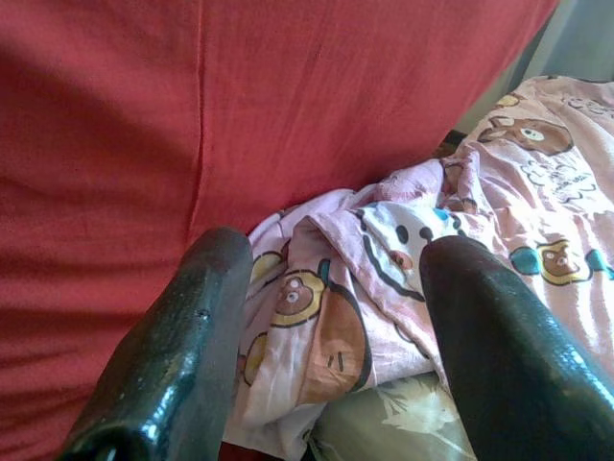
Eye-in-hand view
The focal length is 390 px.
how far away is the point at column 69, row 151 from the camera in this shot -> 20 cm
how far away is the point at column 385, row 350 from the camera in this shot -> 40 cm
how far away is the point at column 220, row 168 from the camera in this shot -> 31 cm
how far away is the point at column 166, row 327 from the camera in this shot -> 6 cm
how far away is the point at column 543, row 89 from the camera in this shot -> 111 cm
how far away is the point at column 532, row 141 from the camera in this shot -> 86 cm
